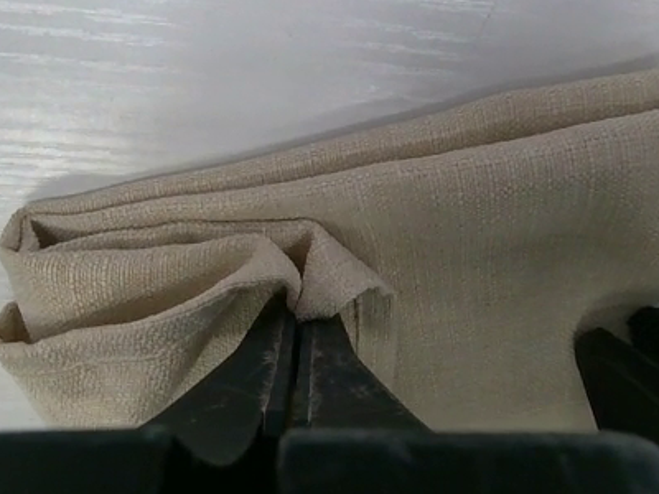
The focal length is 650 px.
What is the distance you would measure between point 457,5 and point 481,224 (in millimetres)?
46

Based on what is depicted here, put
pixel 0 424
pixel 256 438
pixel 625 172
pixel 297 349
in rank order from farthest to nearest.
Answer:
1. pixel 0 424
2. pixel 625 172
3. pixel 297 349
4. pixel 256 438

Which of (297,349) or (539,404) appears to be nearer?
(297,349)

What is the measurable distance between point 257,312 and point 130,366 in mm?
30

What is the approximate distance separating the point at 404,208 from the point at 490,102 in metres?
0.029

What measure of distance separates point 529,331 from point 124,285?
10.2 centimetres

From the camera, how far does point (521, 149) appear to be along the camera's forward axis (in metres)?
0.132

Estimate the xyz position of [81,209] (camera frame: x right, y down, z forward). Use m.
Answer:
(-0.054, -0.008, 0.139)

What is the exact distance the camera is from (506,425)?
0.620ft

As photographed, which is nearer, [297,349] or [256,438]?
[256,438]

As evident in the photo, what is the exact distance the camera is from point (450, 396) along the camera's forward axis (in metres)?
0.178

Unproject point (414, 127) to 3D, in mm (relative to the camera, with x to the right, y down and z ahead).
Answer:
(18, -25, 137)

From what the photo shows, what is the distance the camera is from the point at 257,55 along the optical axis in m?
0.129

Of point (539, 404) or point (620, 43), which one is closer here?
point (620, 43)

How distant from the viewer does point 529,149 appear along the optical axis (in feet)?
0.434

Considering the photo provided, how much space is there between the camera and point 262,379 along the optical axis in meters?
0.096

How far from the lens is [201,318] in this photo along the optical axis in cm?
13.4

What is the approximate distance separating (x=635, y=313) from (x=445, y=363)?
2.03 inches

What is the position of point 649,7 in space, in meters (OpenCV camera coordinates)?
(0.067, -0.050, 0.132)

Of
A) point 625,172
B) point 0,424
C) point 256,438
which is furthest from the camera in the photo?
point 0,424

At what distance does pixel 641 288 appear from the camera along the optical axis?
0.161m

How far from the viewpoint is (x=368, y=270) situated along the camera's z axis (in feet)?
0.470

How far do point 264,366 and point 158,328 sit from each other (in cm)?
3.9
